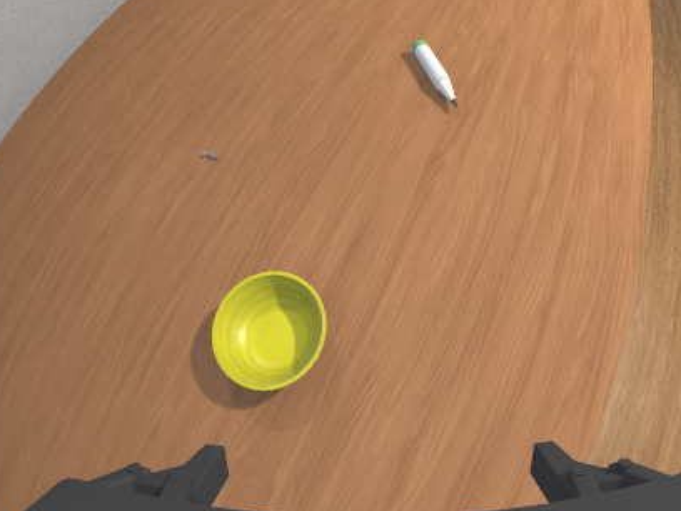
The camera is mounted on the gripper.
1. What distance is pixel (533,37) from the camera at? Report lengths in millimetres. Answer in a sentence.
I'd estimate 432 mm.
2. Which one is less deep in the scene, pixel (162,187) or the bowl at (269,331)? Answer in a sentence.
The bowl at (269,331) is the nearer one.
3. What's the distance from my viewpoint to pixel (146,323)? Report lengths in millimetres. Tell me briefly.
Approximately 372 mm.
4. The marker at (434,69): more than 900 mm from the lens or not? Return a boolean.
false
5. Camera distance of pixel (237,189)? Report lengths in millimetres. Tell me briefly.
Roughly 415 mm.
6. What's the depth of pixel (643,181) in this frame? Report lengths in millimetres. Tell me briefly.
325 mm, roughly.
